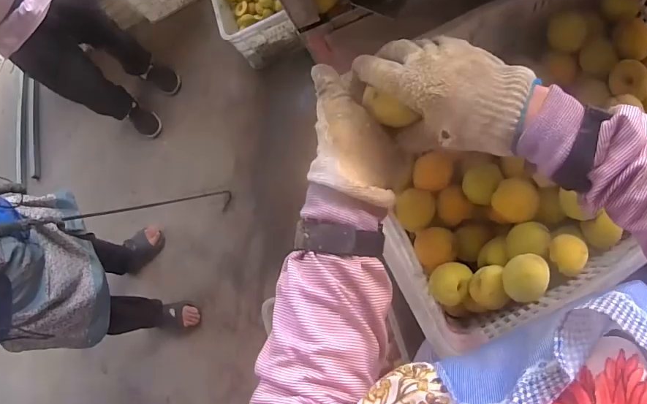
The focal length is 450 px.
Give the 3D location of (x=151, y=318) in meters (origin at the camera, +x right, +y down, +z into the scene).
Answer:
(-0.652, 0.459, 1.589)

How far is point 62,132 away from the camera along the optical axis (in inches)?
75.27

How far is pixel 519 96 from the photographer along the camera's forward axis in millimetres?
303

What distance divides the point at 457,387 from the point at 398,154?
0.659 ft

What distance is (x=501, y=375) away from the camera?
0.264 meters

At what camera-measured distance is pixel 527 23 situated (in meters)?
0.512

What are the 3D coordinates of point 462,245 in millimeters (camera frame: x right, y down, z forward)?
(197, 65, 621)

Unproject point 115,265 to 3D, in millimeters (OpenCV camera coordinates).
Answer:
(-807, 269, 1614)

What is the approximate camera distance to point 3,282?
784 mm

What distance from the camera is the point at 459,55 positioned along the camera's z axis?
32.4cm

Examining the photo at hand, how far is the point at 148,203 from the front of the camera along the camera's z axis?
5.654 ft

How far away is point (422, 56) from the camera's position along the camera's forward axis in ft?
1.082

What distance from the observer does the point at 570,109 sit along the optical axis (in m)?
0.293
